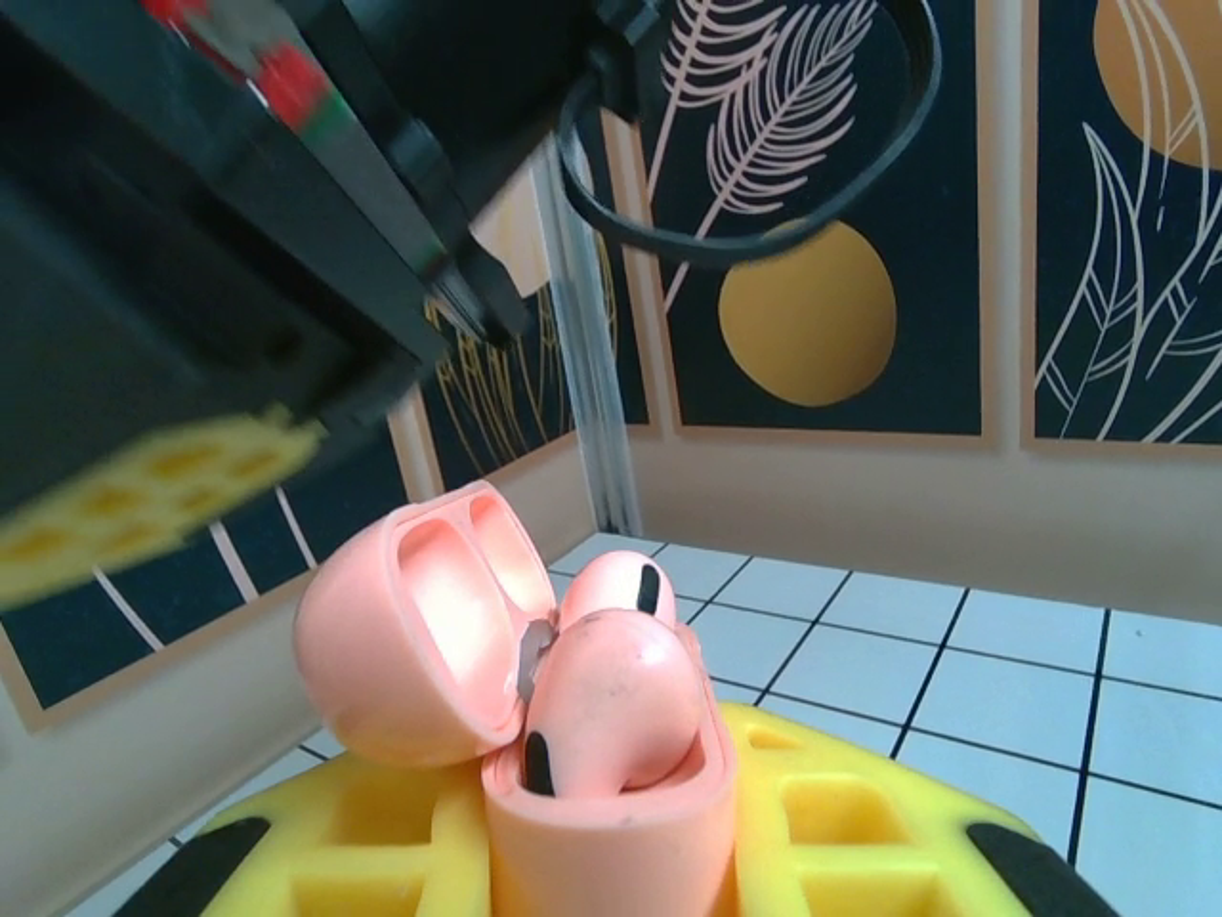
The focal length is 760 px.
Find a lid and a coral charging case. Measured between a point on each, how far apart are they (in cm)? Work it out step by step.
Lid: at (403, 629), depth ≈ 6.0 cm
Coral charging case: at (606, 841), depth ≈ 5.5 cm
Difference across the image ≈ 2.2 cm
Depth difference = 6.0 - 5.5 = 0.5 cm
Straight-line distance = √(difference across the image² + depth difference²) = √(2.2² + 0.5²) = 2.3 cm
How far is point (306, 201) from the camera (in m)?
0.072
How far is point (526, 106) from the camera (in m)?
0.107
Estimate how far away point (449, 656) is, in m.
0.068
